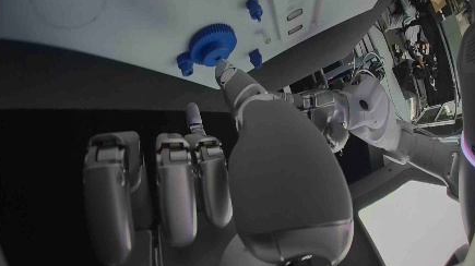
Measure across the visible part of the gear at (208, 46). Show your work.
Real span ≈ 5.6 cm
Edges: (191, 57), (233, 31)
Span in pixels = √((233 - 191)² + (57 - 31)²) = 49 px
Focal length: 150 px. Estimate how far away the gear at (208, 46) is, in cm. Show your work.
Distance = focal length × real span / span in pixels = 150 × 5.6 / 49 = 17.1 cm
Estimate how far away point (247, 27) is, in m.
0.18
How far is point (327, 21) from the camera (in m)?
0.21
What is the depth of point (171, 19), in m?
0.12
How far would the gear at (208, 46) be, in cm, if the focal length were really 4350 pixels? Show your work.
Distance = focal length × real span / span in pixels = 4350 × 5.6 / 49 = 497.1 cm
